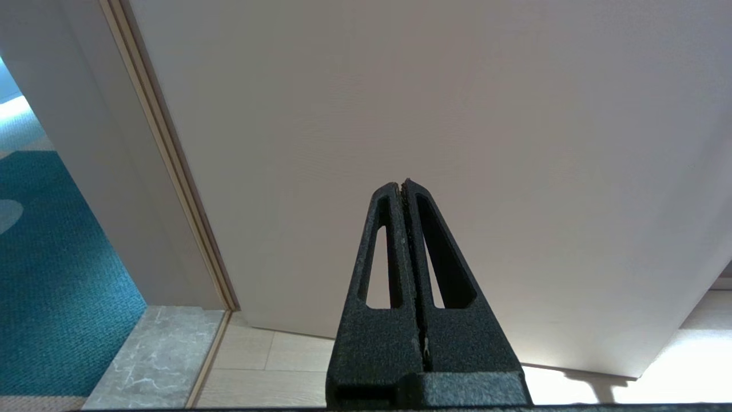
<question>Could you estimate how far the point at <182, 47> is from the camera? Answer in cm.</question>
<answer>about 55.8 cm</answer>
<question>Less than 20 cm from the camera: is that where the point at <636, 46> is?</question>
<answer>no</answer>
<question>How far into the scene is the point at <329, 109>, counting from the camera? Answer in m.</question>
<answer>about 0.575 m</answer>
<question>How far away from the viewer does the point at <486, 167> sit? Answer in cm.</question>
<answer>about 58.5 cm</answer>
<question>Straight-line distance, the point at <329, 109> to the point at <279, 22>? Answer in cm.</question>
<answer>about 13.6 cm</answer>
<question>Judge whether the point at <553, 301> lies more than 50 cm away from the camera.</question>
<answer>yes</answer>
